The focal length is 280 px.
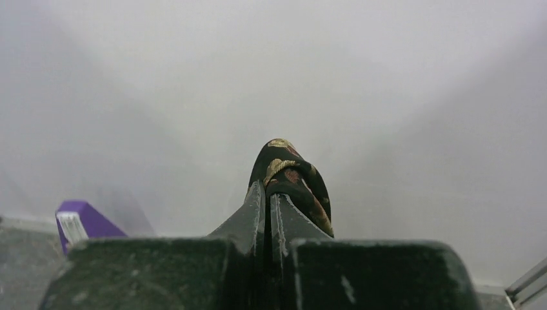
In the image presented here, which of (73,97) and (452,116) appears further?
(73,97)

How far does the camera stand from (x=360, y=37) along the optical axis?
1.094 feet

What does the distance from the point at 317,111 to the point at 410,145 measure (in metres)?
0.151

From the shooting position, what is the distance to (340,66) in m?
0.357

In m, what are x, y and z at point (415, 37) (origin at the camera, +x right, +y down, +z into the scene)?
(0.169, -0.140, 0.326)

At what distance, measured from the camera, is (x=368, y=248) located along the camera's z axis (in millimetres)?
33

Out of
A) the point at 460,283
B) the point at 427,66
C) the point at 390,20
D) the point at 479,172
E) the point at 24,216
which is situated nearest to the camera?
the point at 460,283

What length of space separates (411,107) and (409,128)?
3.3cm

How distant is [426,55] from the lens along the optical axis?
33.7 centimetres

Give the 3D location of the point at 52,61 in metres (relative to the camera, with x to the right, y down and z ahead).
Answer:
(-0.315, -0.135, 0.396)

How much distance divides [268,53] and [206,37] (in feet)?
0.269

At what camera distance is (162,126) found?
444mm

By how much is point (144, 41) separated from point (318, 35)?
0.225 meters

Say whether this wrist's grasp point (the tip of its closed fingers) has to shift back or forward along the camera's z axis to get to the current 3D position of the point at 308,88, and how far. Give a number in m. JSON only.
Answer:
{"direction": "forward", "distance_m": 0.230}

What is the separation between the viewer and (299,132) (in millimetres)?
422

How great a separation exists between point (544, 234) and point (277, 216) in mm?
635

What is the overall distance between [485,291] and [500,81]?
0.491 metres

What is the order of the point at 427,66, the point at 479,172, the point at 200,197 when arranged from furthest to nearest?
the point at 200,197, the point at 479,172, the point at 427,66

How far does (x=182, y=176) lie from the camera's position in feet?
1.656

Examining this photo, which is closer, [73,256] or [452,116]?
[73,256]

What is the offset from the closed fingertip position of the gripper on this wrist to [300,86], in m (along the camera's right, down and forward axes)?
(0.041, -0.111, 0.229)

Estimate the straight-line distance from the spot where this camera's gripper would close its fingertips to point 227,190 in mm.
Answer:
375

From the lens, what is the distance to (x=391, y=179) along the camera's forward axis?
17.98 inches

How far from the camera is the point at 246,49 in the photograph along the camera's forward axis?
357 millimetres

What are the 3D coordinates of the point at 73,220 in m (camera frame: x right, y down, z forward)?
(-0.306, 0.100, 0.427)

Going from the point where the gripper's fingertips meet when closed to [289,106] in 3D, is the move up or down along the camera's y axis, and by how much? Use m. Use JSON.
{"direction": "up", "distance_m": 0.087}

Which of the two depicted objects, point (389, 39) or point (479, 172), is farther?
point (479, 172)
